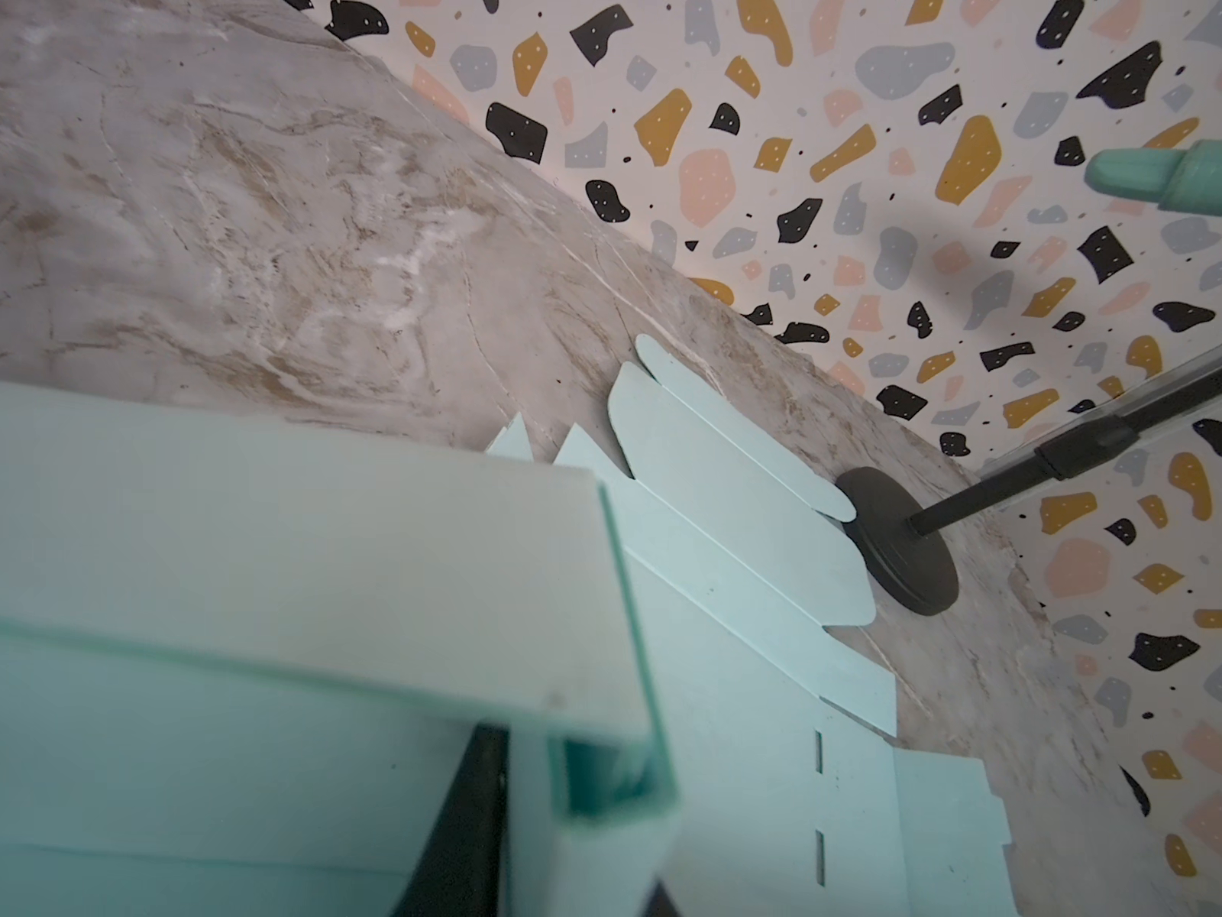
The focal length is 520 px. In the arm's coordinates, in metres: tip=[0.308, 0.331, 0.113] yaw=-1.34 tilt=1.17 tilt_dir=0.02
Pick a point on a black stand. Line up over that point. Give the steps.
Black stand: pixel (895, 529)
Spot straight below the gripper: (394, 804)
Gap right in the image ≈ 0.346 m
Gap up in the image ≈ 0.171 m
Image right, in the arm's axes = (cos(yaw), sin(yaw)) = (cos(-1.34), sin(-1.34)) = (0.229, -0.973)
Image up, in the arm's axes = (-sin(yaw), cos(yaw)) = (0.973, 0.229)
Move = gap right × image right + gap up × image up = 0.346 × (0.229, -0.973) + 0.171 × (0.973, 0.229) = (0.246, -0.297) m
Target = tip + move = (0.308, 0.331) + (0.246, -0.297) = (0.554, 0.034) m
Distance to move = √(0.246² + (-0.297)²) = 0.386 m
Lined up to begin with (within 0.02 m)? 0.386 ≥ 0.02, so no
